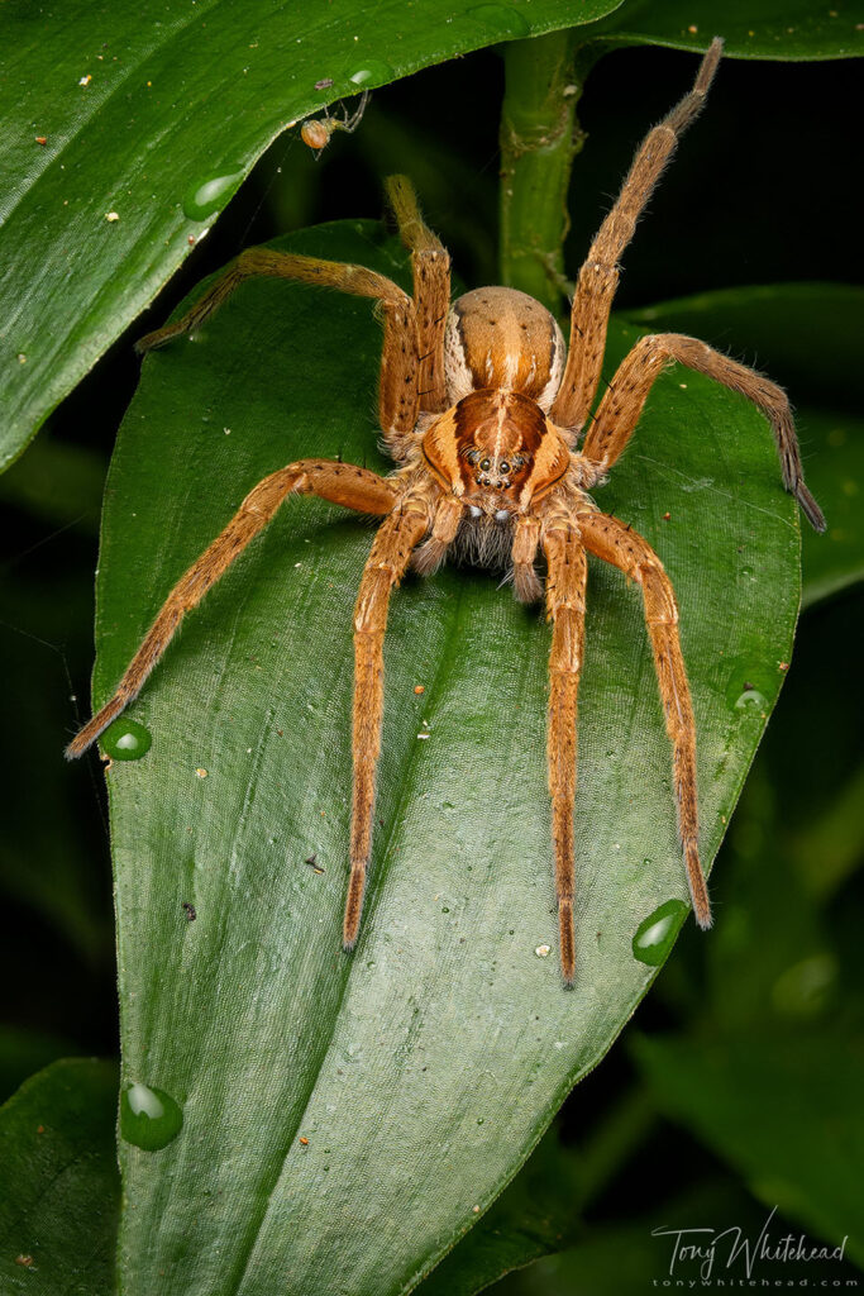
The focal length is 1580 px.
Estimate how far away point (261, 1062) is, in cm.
7.7
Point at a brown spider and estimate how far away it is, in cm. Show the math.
Pixel: (488, 486)
Edge pixels: (353, 947), (715, 46)
Span in pixels = sqrt((715 - 353)**2 + (947 - 46)**2) = 971 px
Real span ~ 6.2 cm
Depth = focal length * real span / span in pixels = 1580 * 6.2 / 971 = 10.1 cm
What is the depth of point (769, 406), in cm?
10.0
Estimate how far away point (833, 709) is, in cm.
12.1
